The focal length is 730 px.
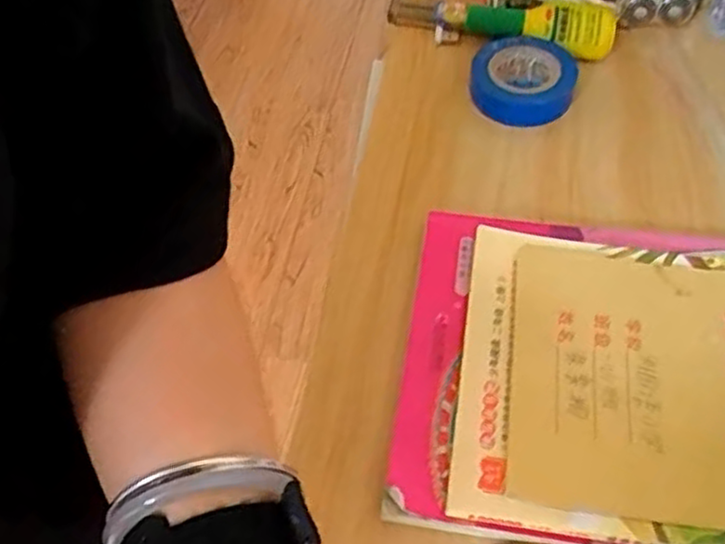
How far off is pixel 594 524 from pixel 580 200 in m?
0.194

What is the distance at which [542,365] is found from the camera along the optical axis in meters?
0.343

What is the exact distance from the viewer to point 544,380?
1.111ft

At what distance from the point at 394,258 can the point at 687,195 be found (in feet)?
0.602

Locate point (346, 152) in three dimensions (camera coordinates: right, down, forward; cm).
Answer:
(-3.9, -28.7, 174.7)

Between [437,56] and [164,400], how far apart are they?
0.353m

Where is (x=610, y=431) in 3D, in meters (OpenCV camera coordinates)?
(0.109, 0.070, 0.321)

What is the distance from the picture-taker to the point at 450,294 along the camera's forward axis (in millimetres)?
376

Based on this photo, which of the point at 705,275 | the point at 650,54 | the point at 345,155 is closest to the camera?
the point at 705,275

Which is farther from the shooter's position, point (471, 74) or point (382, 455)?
point (471, 74)

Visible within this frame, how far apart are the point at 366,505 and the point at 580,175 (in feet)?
0.782

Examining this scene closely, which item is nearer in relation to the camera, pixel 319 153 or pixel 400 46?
pixel 400 46

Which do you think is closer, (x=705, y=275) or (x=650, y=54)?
(x=705, y=275)

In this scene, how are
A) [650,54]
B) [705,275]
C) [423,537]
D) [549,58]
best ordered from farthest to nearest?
[650,54], [549,58], [705,275], [423,537]

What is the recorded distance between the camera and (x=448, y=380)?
1.159 feet

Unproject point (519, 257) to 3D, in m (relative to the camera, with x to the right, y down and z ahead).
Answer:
(0.082, -0.008, 0.379)

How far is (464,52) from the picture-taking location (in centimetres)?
49.9

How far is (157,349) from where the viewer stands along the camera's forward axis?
0.242m

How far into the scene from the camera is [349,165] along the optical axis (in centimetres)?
174.4

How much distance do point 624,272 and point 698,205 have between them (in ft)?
0.316

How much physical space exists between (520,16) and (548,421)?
11.51 inches

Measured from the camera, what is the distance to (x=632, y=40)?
517 mm

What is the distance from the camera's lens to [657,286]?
0.364 meters
